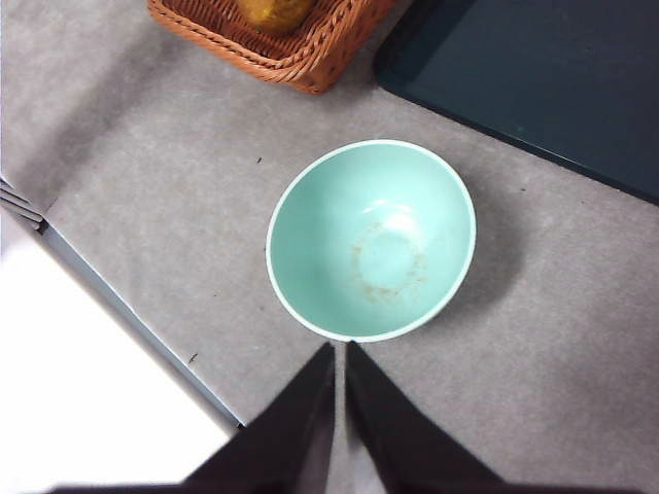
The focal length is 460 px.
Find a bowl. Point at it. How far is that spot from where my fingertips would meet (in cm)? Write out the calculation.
Where the fingertips would meet: pixel (341, 357), depth: about 12.3 cm
Bowl: pixel (372, 241), depth: about 31.1 cm
Forward = object depth - fingertip depth = 31.1 - 12.3 = 18.8 cm
Right of the fingertips: about 2.2 cm
Down from the fingertips: about -3.3 cm
Distance = sqrt(forward^2 + right^2 + down^2) = sqrt(18.8^2 + 2.2^2 + (-3.3)^2) = 19.2 cm
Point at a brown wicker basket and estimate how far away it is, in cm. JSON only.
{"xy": [307, 59], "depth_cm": 30.6}
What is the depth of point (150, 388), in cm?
33.2
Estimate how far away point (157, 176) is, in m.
0.397
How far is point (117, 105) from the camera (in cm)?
44.4
